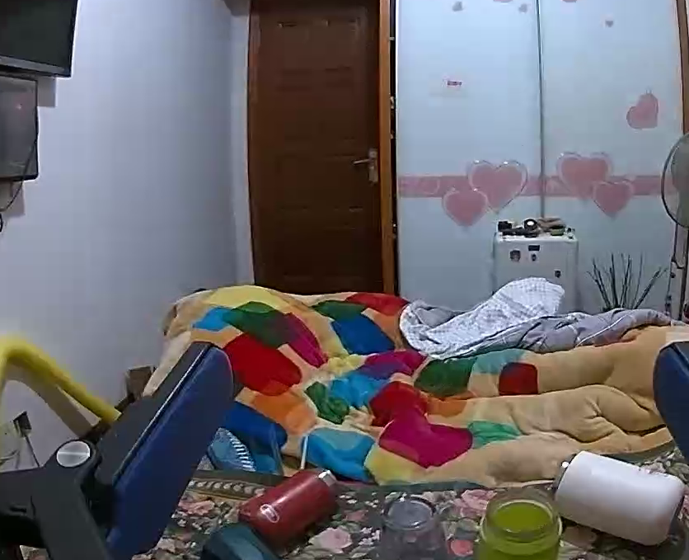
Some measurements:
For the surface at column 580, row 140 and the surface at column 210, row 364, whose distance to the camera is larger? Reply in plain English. Of the surface at column 580, row 140 and the surface at column 210, row 364, the one with the larger depth is the surface at column 580, row 140.
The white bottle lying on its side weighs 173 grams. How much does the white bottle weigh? The white bottle weighs 173 grams.
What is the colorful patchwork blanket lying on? On the bed
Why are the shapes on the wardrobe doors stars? They're hearts, not stars.
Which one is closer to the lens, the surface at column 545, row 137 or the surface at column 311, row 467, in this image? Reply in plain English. Comparing the surface at column 545, row 137 with the surface at column 311, row 467, the nearer to the camera is the surface at column 311, row 467.
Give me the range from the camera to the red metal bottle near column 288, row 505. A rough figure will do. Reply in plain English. From the lens, the red metal bottle near column 288, row 505 is about 2 ft away.
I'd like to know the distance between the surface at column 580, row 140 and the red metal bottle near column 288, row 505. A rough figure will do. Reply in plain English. The actual distance between the surface at column 580, row 140 and the red metal bottle near column 288, row 505 is close to 7 ft.
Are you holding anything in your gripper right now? No, there is nothing between the gripper's blue jaws.
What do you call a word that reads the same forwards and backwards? A word that reads the same both ways is called a palindrome.
